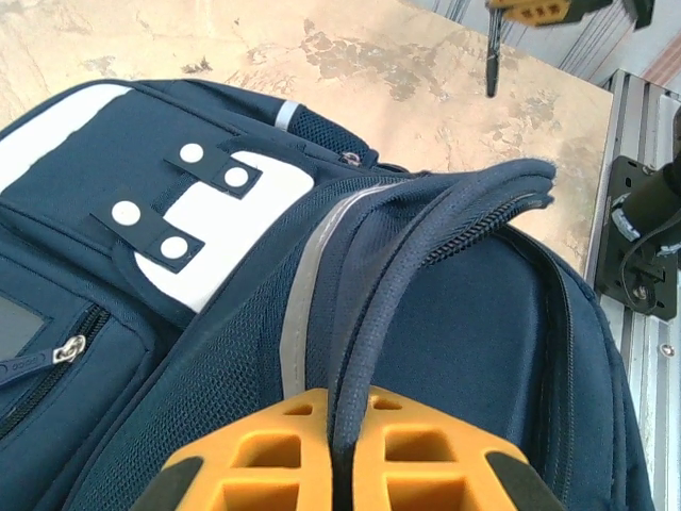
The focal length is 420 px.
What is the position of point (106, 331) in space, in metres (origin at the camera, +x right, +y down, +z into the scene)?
(-0.110, 0.036, 0.199)

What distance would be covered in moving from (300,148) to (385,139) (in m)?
0.178

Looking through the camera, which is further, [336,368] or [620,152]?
[620,152]

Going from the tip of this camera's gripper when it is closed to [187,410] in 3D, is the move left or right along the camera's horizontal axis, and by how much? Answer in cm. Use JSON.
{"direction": "left", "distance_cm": 4.8}

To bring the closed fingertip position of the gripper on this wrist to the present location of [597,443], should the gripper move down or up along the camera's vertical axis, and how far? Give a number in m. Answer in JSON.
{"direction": "down", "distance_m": 0.037}

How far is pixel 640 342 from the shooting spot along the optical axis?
34.8cm

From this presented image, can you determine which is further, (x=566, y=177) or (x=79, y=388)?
(x=566, y=177)

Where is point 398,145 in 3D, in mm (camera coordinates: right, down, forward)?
(63, -112, 423)

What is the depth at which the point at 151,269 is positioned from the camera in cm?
21.0

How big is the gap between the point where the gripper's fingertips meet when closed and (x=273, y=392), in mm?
41

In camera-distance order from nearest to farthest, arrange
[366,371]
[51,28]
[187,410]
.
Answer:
1. [366,371]
2. [187,410]
3. [51,28]

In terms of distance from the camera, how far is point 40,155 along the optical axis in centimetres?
24.1

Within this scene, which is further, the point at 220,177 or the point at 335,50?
the point at 335,50

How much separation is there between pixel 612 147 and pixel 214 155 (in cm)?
47.3

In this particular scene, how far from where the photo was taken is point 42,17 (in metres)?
0.423

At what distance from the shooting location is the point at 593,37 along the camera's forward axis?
58.1 cm

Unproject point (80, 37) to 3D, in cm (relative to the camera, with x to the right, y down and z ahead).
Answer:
(-26.0, -22.0, 41.8)

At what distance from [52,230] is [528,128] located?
476 mm

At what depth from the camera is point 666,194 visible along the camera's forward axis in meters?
0.351

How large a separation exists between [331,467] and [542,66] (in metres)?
0.641

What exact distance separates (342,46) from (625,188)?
1.164 feet

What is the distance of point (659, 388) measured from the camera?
12.87 inches

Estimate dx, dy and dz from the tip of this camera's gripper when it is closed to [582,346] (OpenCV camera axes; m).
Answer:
(0.100, 0.003, 0.078)

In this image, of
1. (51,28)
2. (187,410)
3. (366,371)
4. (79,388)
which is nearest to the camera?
(366,371)

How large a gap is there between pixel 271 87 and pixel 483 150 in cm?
23.3

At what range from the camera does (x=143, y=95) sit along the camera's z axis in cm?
27.9

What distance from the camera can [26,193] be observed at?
0.225 meters
